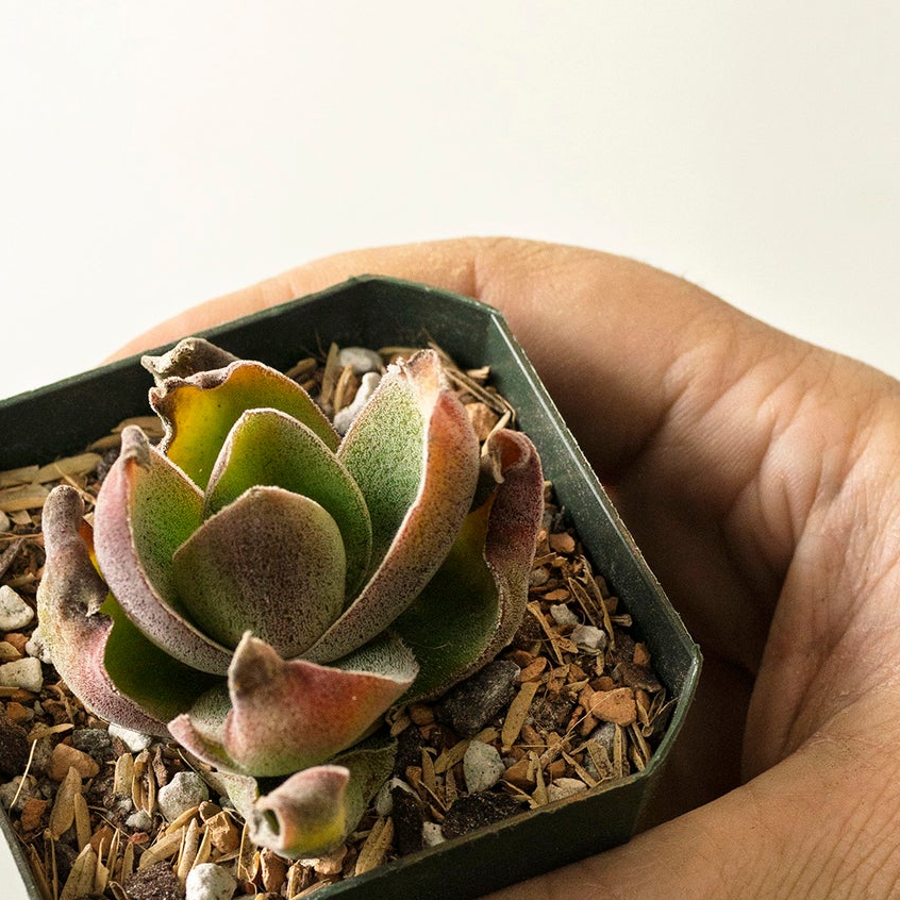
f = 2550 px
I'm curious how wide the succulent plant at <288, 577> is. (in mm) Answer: Something like 53 mm.
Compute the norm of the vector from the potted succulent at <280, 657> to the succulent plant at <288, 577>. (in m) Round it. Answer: Roughly 0.01 m.
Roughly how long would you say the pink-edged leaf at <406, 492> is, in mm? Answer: It comes to about 30 mm.
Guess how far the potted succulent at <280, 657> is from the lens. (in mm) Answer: Maybe 255 mm.
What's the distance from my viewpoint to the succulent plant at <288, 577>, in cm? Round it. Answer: The camera is 26 cm from the succulent plant at <288, 577>.
